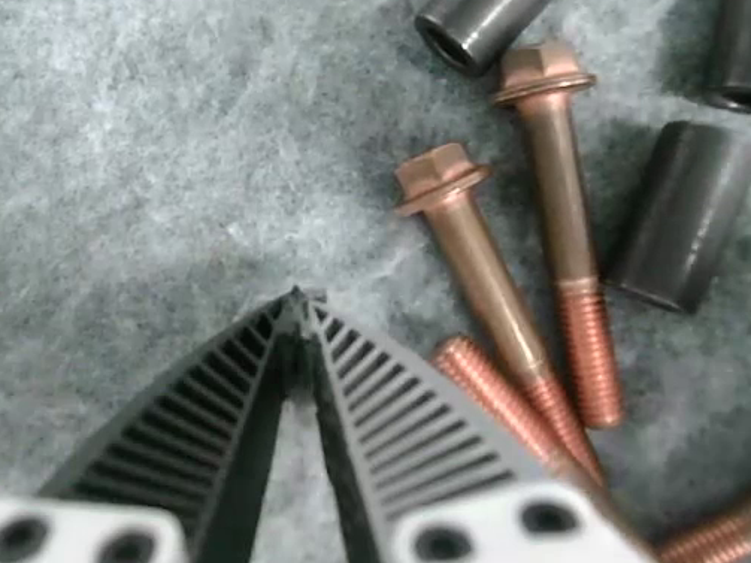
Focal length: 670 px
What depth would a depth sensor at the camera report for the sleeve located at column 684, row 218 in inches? 4.7 inches
